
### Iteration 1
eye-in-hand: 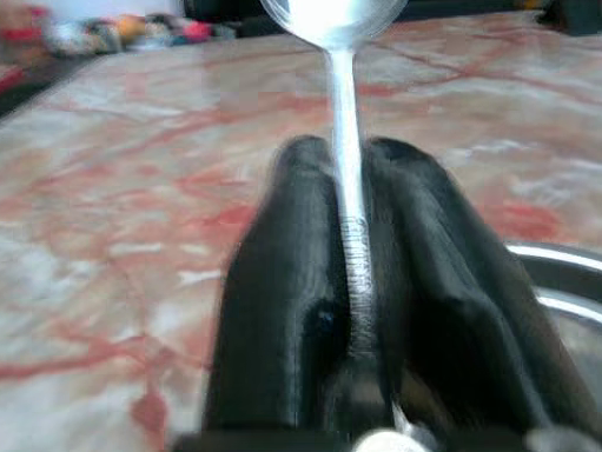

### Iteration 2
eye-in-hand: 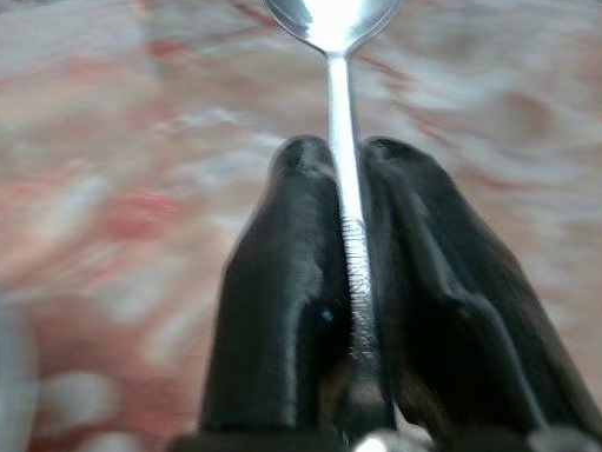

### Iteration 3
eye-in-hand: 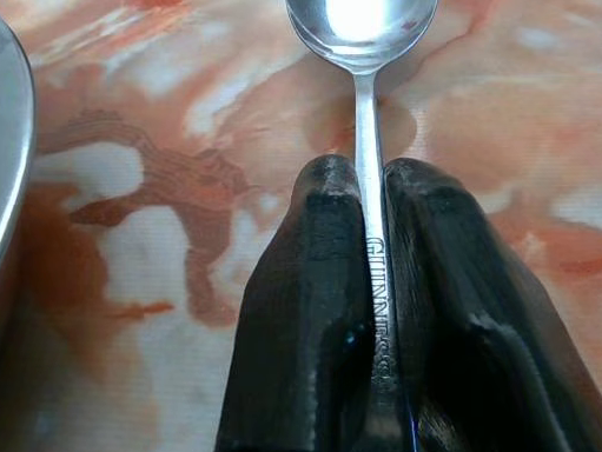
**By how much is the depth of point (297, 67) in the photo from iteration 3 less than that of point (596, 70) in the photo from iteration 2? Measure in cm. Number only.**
16.3

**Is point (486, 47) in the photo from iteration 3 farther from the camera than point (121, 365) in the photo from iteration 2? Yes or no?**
no

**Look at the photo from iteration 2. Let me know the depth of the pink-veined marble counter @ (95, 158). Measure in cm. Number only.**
28.6

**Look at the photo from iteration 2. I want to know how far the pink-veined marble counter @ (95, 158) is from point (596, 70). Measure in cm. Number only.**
31.9

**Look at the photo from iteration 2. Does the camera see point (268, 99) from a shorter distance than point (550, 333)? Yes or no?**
no

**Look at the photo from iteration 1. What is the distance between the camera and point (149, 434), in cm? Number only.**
19.0

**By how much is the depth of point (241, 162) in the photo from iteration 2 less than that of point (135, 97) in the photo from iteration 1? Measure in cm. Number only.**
32.9

